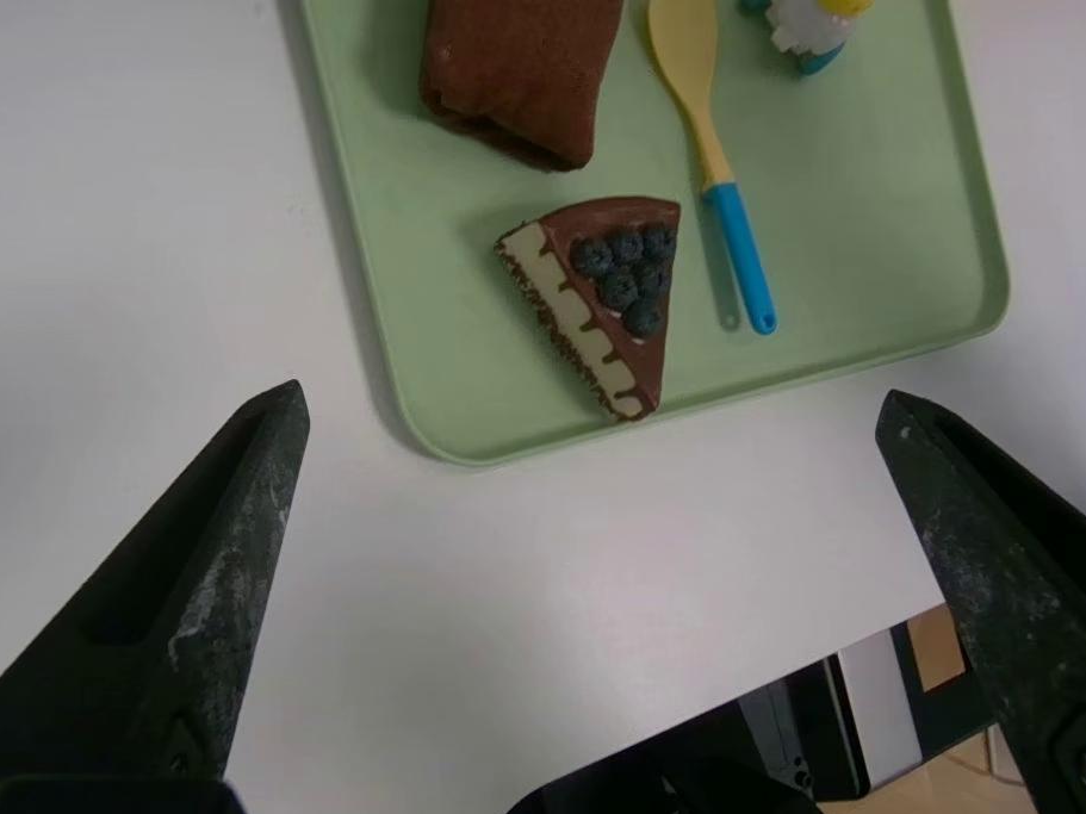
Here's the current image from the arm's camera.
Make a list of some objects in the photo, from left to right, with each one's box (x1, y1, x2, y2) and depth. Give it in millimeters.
1. green tray: [306, 0, 1009, 465], 428 mm
2. brown folded cloth: [420, 0, 622, 170], 296 mm
3. cake slice: [495, 197, 681, 421], 302 mm
4. blue yellow spoon: [647, 0, 778, 335], 377 mm

